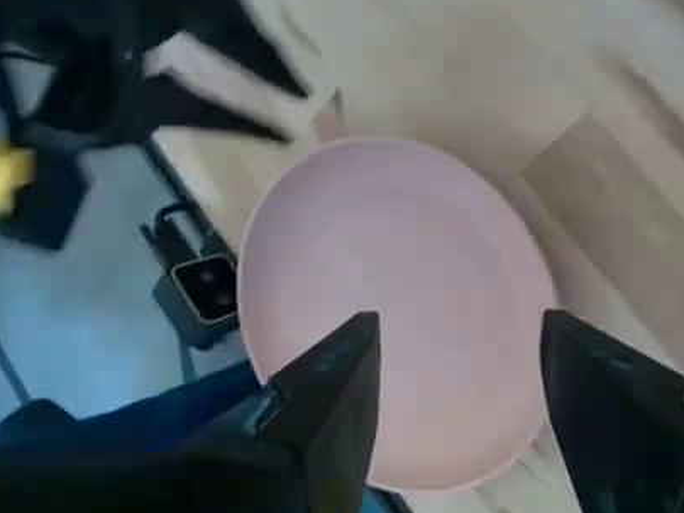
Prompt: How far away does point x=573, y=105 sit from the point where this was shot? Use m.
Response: Approximately 0.239 m.

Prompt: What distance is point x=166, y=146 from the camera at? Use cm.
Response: Looks like 39.7 cm.

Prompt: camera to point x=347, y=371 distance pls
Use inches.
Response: That's 3.0 in.

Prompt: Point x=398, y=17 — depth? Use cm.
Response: 28.0 cm, roughly.

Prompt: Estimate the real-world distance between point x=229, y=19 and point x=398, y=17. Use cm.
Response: I get 9.6 cm.

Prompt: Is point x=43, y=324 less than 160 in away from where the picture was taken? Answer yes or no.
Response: yes

